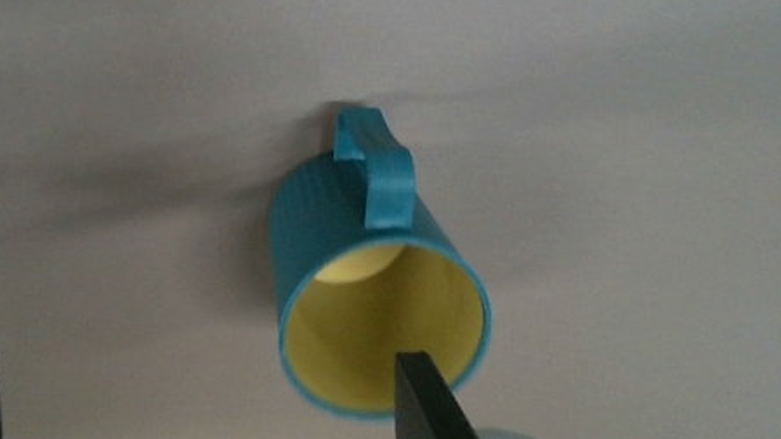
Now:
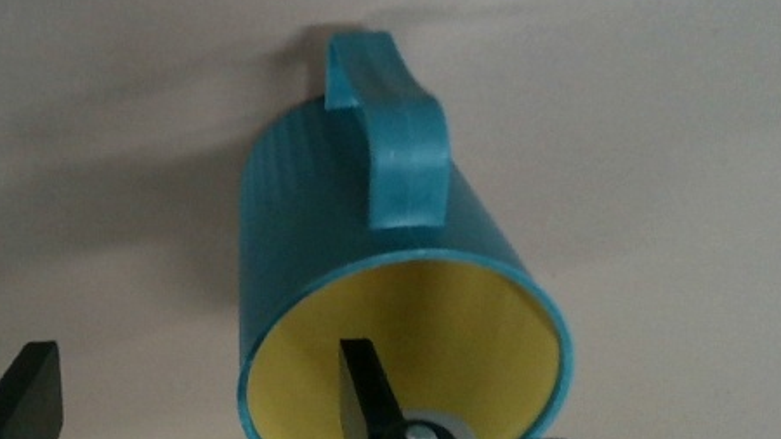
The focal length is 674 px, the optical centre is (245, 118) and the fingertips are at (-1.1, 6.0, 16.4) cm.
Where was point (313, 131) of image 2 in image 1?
[326, 174]
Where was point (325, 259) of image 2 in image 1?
[336, 245]
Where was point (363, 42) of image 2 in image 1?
[362, 114]
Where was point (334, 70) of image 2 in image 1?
[341, 132]
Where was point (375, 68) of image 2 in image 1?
[370, 130]
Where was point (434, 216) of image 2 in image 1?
[405, 222]
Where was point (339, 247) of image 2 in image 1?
[346, 237]
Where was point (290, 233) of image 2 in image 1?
[313, 234]
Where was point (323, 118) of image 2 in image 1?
[332, 166]
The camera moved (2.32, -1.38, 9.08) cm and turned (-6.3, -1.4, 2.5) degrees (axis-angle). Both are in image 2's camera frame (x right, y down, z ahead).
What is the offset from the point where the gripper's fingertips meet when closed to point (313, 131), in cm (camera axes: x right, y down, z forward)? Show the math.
Match in image 1: (326, 174)
Lens distortion: small
Without the rotation = (326, 174) rotated by (6.3, 1.4, -2.5) degrees = (343, 96)
Parallax in y = 96 - 131 = -35 px
Pixels from centre = 96 - 118 = -22 px
Depth = (focal length · move down - pixels from centre · move ahead) / parallax = (674 · (-1.38) - (-22) · 9.08) / (-35) = (-930.12 - (-199.76)) / (-35) = -730.36 / (-35) = 20.9 cm
Right of the camera = (x - centre x) · depth / focal length = (313 - 245) · 20.9 / 674 = 2.1 cm
Down from the camera = (y - centre y) · depth / focal length = (131 - 118) · 20.9 / 674 = 0.4 cm
From the fingertips = (right, down, depth) - fingertips = (2.1, 0.4, 20.9) - (-1.1, 6.0, 16.4) = (3.2, -5.6, 4.5) cm
Between the fingers? no
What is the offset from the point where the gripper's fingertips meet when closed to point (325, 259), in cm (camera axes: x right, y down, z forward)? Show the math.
Match in image 1: (336, 245)
Lens distortion: small
Without the rotation = (336, 245) rotated by (6.3, 1.4, -2.5) degrees = (355, 165)
Parallax in y = 165 - 259 = -94 px
Pixels from centre = 165 - 118 = 47 px
Depth = (focal length · move down - pixels from centre · move ahead) / parallax = (674 · (-1.38) - 47 · 9.08) / (-94) = (-930.12 - 426.76) / (-94) = -1356.88 / (-94) = 14.4 cm
Right of the camera = (x - centre x) · depth / focal length = (325 - 245) · 14.4 / 674 = 1.7 cm
Down from the camera = (y - centre y) · depth / focal length = (259 - 118) · 14.4 / 674 = 3.0 cm
From the fingertips = (right, down, depth) - fingertips = (1.7, 3.0, 14.4) - (-1.1, 6.0, 16.4) = (2.8, -3.0, -2.0) cm
Between the fingers? no
